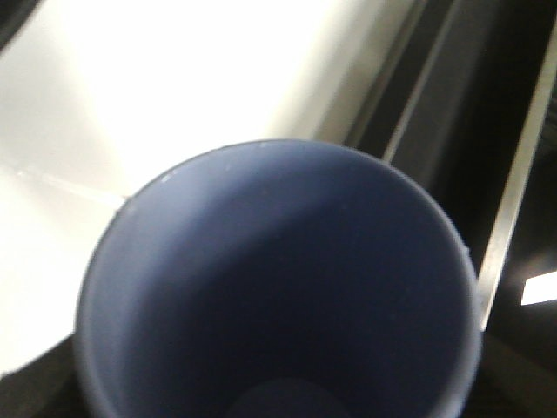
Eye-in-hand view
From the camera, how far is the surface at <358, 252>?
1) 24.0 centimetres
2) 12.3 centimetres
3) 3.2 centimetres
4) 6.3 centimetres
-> 2)
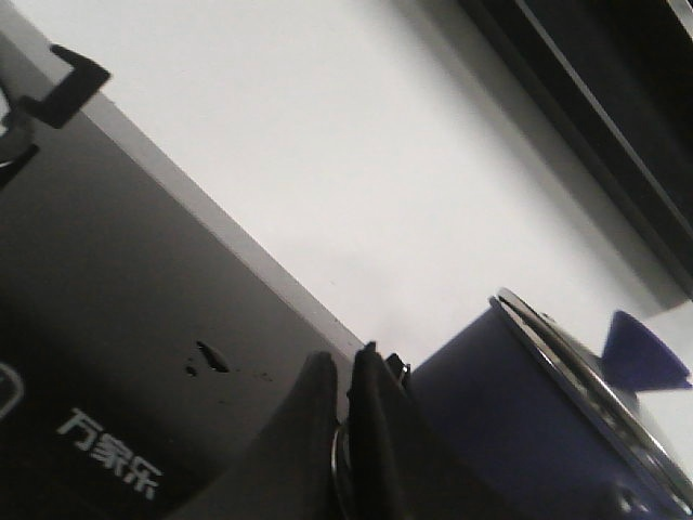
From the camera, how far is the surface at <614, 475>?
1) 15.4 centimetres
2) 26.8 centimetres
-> 2)
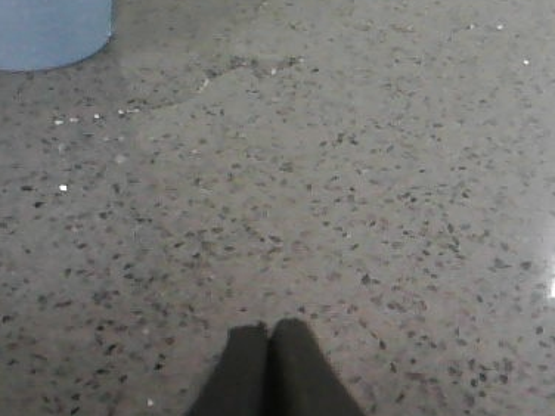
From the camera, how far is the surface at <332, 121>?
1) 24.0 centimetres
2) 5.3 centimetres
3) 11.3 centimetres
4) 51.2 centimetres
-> 1)
